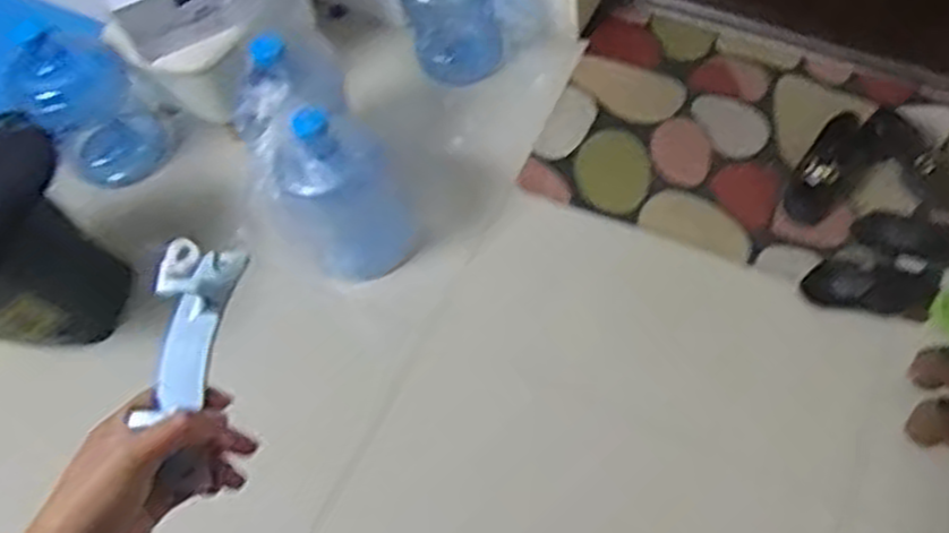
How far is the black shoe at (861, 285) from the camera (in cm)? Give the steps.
Opposite edges: (803, 278), (935, 297)
True span parallel to the image plane ≈ 24.4 cm
Span in pixels = sqrt((935 - 803)^2 + (297 - 278)^2) = 133 px
Focal length ≈ 870 px
Distance = focal length * true span / span in pixels = 870 * 24.4 / 133 = 159.6 cm
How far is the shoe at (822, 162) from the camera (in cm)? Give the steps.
Opposite edges: (859, 116), (790, 218)
True span parallel to the image plane ≈ 24.5 cm
Span in pixels = sqrt((859 - 790)^2 + (218 - 116)^2) = 123 px
Distance = focal length * true span / span in pixels = 870 * 24.5 / 123 = 173.3 cm
